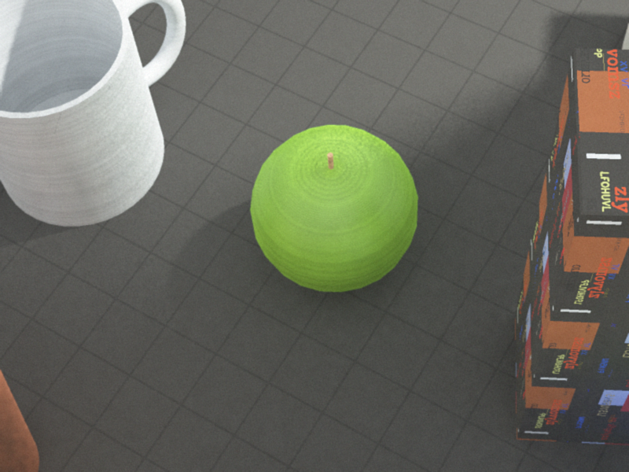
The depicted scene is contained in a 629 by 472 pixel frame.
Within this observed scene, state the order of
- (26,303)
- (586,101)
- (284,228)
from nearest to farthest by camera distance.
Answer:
(586,101), (284,228), (26,303)

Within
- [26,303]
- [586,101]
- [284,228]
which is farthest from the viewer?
[26,303]

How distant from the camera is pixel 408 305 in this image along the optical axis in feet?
1.93

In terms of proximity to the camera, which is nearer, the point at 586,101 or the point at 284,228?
the point at 586,101

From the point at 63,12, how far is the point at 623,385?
1.090 feet

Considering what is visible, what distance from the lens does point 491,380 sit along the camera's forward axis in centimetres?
56.5

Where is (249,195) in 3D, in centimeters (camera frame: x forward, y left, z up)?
(62.3, 3.4, 2.2)

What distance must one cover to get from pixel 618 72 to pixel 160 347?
28.3cm

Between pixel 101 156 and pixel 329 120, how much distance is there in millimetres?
134

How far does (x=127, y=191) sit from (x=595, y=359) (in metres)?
0.27

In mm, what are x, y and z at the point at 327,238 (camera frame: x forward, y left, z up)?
(536, -6, -1)

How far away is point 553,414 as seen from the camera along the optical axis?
1.698ft

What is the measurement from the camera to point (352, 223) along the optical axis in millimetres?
534

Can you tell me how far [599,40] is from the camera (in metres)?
0.66

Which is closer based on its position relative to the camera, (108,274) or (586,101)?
(586,101)

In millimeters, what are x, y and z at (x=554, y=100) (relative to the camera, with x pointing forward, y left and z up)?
(643, -131, 74)

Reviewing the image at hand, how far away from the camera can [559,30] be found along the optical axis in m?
0.67

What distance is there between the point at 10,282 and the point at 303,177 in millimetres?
173

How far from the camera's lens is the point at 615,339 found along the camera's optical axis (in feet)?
1.46

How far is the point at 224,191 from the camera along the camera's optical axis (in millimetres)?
625

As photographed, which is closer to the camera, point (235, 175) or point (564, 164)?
point (564, 164)

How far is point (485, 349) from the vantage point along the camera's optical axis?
573mm

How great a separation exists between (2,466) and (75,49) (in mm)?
234
